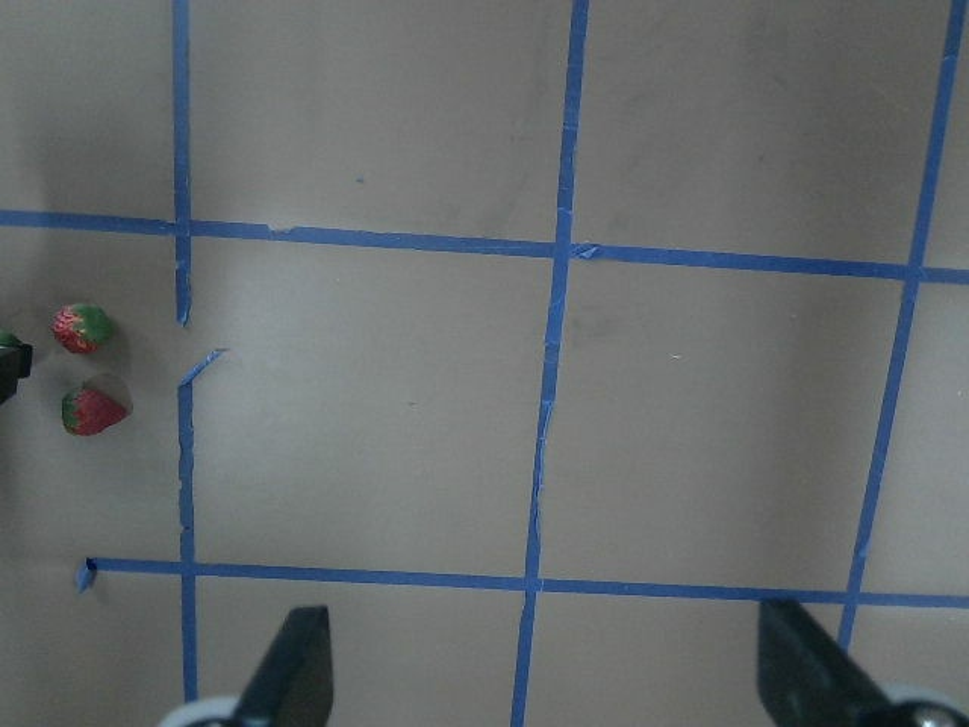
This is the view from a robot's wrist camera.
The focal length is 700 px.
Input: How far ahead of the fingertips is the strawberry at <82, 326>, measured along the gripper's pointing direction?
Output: Something like 27.3 cm.
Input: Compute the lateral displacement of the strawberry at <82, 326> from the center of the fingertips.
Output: That's 26.2 cm to the left.
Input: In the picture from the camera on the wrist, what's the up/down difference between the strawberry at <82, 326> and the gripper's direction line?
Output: Moving 5.3 cm up aligns it.
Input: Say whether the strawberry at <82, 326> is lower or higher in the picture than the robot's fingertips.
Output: The strawberry at <82, 326> is higher in the picture.
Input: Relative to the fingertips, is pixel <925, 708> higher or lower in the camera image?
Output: Pixel <925, 708> is lower in the camera image.
